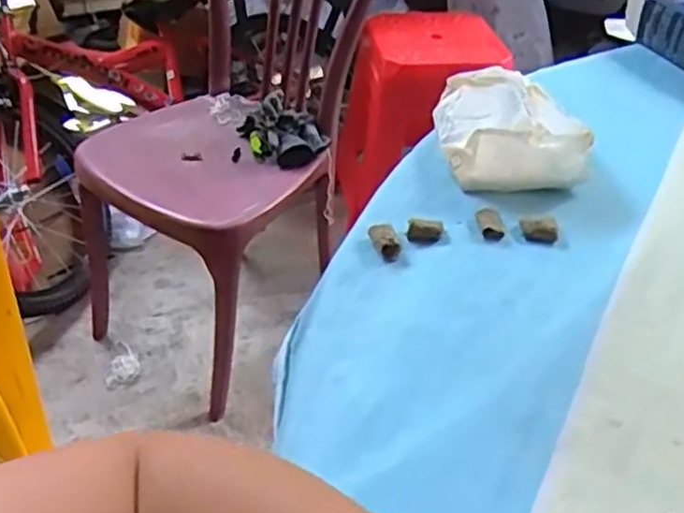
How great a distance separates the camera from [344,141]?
174.8 centimetres

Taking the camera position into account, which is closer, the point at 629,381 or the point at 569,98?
the point at 629,381

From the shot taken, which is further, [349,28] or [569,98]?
[349,28]

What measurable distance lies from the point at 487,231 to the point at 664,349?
0.135 metres

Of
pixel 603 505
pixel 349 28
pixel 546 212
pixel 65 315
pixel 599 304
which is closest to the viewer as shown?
pixel 603 505

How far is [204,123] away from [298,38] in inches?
11.06

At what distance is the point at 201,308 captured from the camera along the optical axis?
172.8 cm

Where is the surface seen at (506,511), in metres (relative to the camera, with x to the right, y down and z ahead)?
(0.077, 0.118, 0.353)

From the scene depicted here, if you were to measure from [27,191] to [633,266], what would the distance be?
1.476 metres

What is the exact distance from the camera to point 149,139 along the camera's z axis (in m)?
1.411

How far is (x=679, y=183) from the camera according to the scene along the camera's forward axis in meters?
0.570

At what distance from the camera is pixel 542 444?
1.244ft

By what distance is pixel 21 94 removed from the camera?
66.91 inches

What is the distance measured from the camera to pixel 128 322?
1.709m

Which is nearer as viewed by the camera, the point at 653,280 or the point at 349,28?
the point at 653,280

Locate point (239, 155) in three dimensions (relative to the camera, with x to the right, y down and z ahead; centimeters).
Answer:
(-19.5, -19.1, 139.2)

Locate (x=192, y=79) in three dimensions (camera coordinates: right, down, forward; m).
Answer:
(-0.485, -0.575, 2.373)

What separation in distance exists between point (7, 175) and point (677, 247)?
1556 mm

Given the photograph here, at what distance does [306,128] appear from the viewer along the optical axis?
1.355 m

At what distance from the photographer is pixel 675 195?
555mm

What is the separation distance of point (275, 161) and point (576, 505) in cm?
107.7

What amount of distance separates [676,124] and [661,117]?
0.048 feet

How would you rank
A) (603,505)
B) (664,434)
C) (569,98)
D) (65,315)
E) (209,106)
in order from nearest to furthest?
1. (603,505)
2. (664,434)
3. (569,98)
4. (209,106)
5. (65,315)
